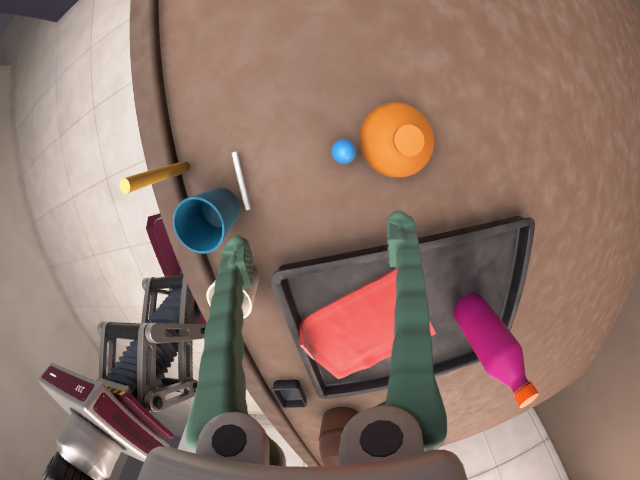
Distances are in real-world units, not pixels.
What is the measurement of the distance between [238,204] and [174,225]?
93 mm

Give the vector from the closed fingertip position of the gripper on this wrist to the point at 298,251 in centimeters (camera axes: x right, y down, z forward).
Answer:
(-3.0, 1.8, 18.1)

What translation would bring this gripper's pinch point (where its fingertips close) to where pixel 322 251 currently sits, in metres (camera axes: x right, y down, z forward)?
(0.005, 0.017, 0.181)

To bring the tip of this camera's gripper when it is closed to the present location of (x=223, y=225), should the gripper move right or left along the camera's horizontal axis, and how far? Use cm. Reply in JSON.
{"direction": "left", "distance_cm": 10.4}

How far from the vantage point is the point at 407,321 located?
7.6 centimetres

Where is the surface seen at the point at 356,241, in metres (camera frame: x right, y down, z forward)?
(0.052, 0.002, 0.348)

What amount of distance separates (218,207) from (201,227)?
7.4 cm

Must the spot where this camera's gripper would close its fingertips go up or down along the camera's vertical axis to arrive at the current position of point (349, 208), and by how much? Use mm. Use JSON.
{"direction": "up", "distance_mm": 41}

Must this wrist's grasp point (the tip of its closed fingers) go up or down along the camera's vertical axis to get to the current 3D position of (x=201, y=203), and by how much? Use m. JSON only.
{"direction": "up", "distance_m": 0.050}

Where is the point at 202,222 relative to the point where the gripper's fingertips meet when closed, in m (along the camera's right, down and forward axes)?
(-0.161, -0.023, 0.141)

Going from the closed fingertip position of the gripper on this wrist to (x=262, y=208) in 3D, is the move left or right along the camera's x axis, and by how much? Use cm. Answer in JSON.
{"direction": "left", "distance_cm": 7.7}

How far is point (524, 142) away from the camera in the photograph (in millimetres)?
280

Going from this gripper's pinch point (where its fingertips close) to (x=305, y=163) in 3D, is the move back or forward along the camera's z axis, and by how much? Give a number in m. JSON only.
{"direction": "forward", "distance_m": 0.132}

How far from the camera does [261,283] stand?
0.377m

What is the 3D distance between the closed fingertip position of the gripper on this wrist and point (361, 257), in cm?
15.8

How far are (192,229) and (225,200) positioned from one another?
61mm

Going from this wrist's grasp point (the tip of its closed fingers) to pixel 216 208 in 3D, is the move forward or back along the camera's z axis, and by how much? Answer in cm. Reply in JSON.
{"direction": "forward", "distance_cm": 7.5}

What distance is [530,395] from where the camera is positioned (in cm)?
18.5

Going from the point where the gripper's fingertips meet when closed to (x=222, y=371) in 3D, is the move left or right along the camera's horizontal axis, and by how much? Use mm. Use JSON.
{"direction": "left", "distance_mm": 29}

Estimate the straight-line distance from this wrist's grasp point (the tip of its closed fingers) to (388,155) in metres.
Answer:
0.158
